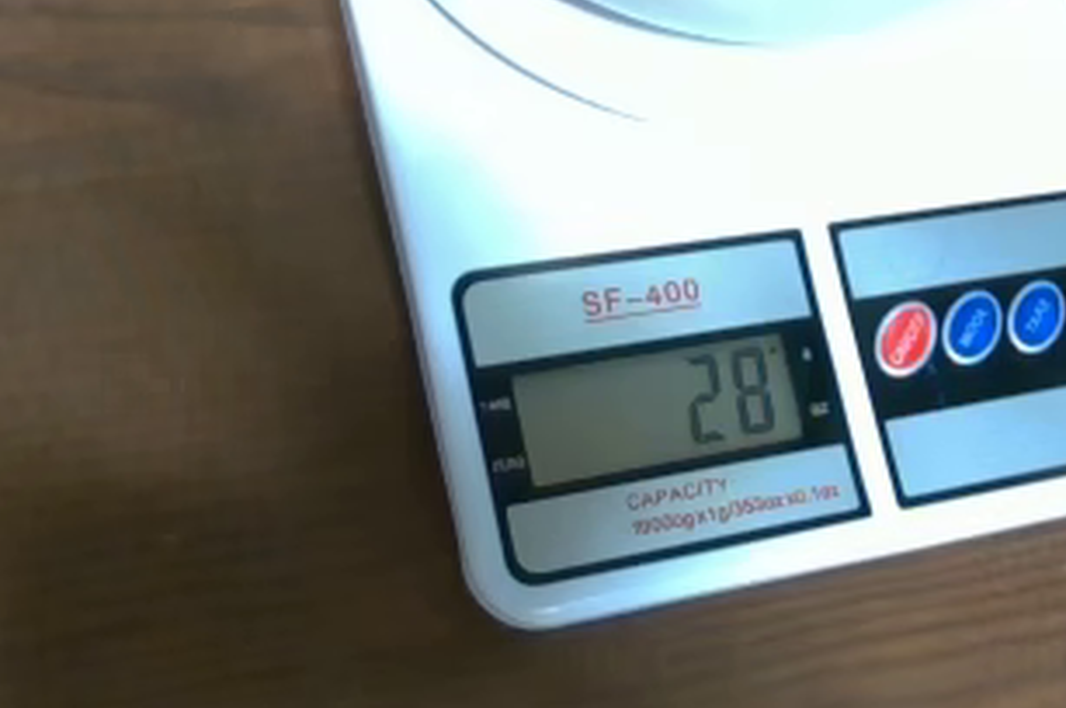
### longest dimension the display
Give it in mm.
51

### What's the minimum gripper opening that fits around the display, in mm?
20

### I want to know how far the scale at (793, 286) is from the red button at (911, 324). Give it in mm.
24

